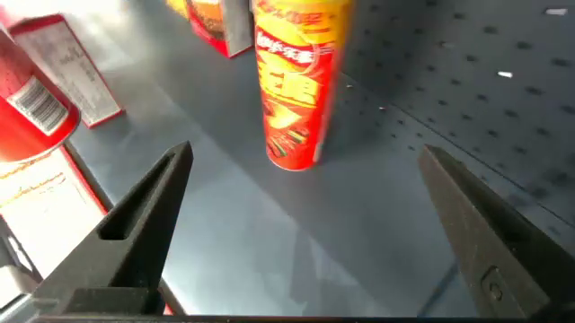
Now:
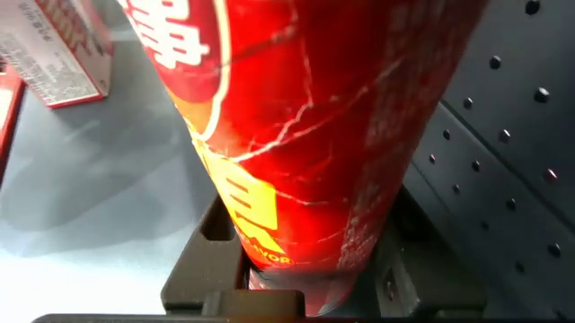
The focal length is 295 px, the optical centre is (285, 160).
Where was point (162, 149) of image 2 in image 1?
[175, 134]
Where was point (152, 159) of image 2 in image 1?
[173, 142]
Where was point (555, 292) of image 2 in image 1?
[392, 128]
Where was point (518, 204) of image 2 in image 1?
[370, 97]
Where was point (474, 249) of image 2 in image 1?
[362, 127]
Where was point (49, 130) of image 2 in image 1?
[85, 148]
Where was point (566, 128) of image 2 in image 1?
[373, 61]
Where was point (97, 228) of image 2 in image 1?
hidden
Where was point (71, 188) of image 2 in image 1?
[131, 174]
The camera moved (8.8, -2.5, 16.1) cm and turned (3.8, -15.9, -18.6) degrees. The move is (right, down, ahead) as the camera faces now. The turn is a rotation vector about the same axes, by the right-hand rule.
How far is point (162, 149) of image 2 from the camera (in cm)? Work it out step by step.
Match in image 1: (175, 134)
Lens distortion: small
With the camera's turn undone = (175, 134) rotated by (-3.8, 15.9, 18.6) degrees = (270, 135)
Parallax in x = 270 - 162 = 108 px
Pixels from centre = 270 - 285 = -15 px
Depth = (focal length * move right - pixels from centre * move ahead) / parallax = (295 * 8.8 - (-15) * 16.1) / 108 = (2596 - (-241.5)) / 108 = 2837.5 / 108 = 26.3 cm
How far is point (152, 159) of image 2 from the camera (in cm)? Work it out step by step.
Match in image 1: (173, 142)
Lens distortion: small
With the camera's turn undone = (173, 142) rotated by (-3.8, 15.9, 18.6) degrees = (266, 142)
Parallax in x = 266 - 152 = 114 px
Pixels from centre = 266 - 285 = -19 px
Depth = (focal length * move right - pixels from centre * move ahead) / parallax = (295 * 8.8 - (-19) * 16.1) / 114 = (2596 - (-305.9)) / 114 = 2901.9 / 114 = 25.5 cm
